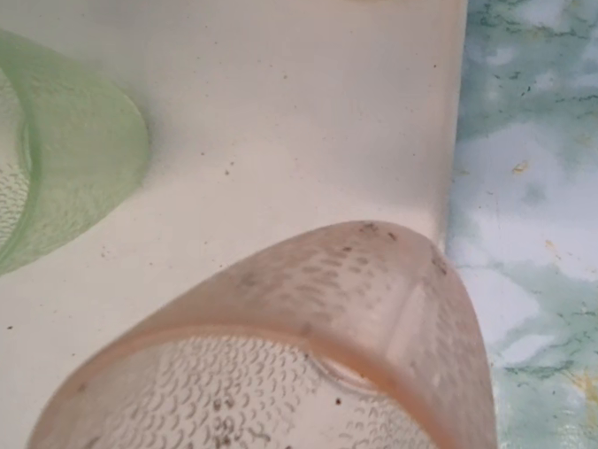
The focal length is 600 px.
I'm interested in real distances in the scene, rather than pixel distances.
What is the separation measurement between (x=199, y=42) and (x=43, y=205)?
0.301ft

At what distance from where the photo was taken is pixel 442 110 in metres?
0.22

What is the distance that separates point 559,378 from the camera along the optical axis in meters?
0.23

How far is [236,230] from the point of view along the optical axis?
0.827 feet

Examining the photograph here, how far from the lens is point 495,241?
8.99 inches

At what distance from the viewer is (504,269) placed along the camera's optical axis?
0.751 feet

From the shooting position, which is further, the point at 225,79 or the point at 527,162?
the point at 225,79

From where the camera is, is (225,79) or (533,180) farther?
(225,79)

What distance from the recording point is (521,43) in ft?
0.71

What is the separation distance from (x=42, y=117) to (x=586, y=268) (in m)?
0.19

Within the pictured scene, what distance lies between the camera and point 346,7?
0.749 ft

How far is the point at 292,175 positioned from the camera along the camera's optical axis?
0.24 m

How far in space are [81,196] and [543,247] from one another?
0.16m

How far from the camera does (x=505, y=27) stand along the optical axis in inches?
8.51

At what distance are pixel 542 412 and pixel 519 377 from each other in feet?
0.05

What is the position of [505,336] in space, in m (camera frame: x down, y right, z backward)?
(0.043, 0.084, -0.233)

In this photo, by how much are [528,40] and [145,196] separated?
16.1 centimetres

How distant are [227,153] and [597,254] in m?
0.15

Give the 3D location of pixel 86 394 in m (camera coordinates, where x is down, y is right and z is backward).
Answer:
(0.024, -0.031, -0.110)

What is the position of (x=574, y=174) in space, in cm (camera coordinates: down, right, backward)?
(-1.8, 10.9, -21.7)
